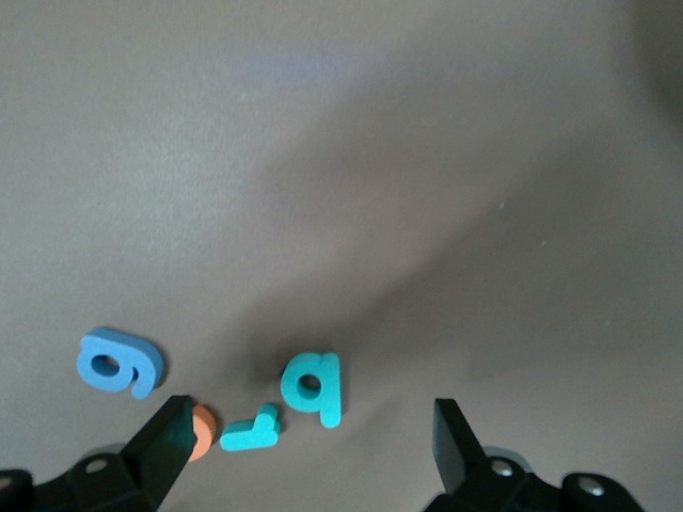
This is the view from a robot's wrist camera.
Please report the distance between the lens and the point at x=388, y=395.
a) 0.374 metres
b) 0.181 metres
b
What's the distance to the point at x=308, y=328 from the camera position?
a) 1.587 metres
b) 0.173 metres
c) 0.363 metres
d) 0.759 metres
b
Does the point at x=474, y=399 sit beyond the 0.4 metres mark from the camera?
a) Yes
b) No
b
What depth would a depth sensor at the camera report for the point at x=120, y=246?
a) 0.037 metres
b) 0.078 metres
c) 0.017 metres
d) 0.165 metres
d
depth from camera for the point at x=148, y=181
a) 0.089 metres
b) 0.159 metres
b
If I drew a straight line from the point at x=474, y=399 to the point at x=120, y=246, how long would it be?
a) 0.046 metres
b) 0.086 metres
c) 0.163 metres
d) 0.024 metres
c
